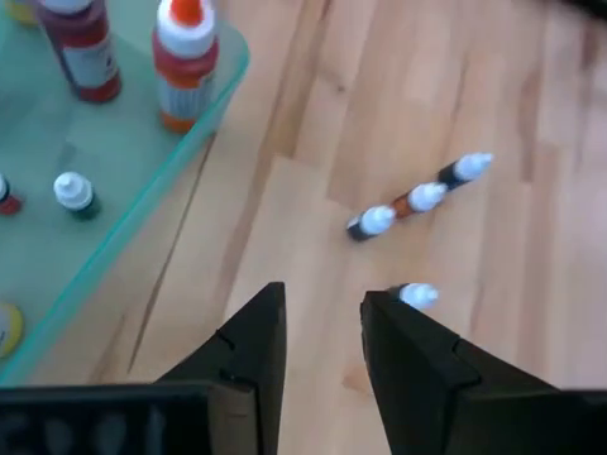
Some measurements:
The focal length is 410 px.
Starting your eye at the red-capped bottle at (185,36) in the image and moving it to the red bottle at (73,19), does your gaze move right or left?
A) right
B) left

B

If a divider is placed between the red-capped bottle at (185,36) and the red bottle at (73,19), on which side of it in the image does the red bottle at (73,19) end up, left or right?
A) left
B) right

A

